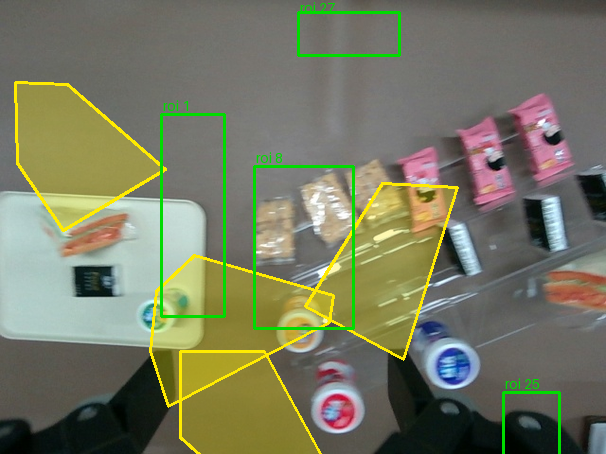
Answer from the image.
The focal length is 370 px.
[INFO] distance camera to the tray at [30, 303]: 655 mm
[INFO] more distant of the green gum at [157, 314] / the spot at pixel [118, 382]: the spot at pixel [118, 382]
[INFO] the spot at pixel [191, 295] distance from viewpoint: 646 mm
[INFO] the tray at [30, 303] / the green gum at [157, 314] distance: 286 mm
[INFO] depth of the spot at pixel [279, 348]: 652 mm
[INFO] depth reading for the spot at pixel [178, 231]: 638 mm
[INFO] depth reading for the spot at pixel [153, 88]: 621 mm
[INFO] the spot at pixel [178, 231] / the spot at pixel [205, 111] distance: 213 mm
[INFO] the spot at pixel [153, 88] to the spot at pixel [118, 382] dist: 533 mm
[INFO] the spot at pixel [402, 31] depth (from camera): 603 mm
